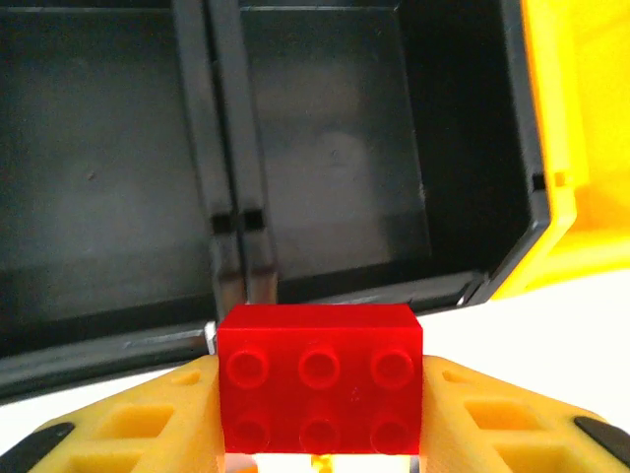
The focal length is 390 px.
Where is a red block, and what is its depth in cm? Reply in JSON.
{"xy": [320, 379], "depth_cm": 8.2}
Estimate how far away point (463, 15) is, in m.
0.170
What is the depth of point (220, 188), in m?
0.121
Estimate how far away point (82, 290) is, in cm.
17.9
